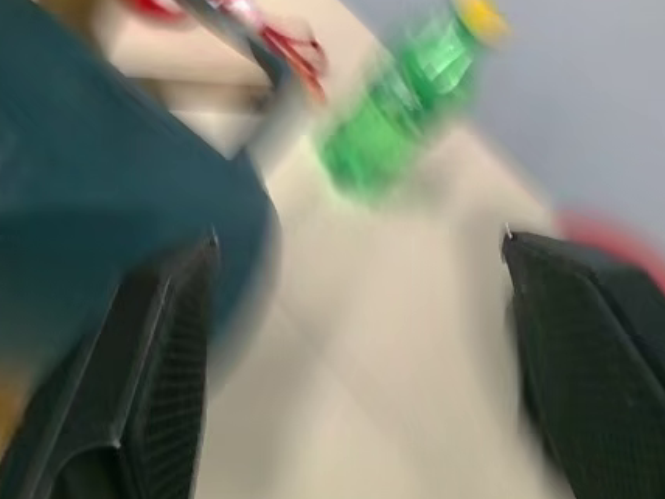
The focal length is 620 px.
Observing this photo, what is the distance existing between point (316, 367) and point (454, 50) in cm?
21.2

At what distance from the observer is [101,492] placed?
0.199 ft

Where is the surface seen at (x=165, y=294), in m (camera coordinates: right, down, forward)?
(-0.021, 0.006, 0.075)

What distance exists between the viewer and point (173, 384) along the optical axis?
0.241 ft

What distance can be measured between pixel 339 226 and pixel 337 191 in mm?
34

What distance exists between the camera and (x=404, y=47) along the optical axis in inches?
15.26

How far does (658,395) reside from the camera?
66 millimetres

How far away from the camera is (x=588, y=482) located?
79 mm

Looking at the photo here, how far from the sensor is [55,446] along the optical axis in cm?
5.9

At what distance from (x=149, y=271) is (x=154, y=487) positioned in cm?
2.7

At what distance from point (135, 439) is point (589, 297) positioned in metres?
0.055

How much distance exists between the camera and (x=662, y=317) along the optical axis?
0.075 m

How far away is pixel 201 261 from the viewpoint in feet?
0.302

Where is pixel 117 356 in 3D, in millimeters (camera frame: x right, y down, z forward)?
(-24, 12, 67)

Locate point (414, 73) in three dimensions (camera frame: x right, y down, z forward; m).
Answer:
(0.052, -0.112, 0.387)

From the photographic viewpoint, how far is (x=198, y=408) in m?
0.088

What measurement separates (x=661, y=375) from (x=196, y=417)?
0.058m

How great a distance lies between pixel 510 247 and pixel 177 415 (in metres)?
0.059
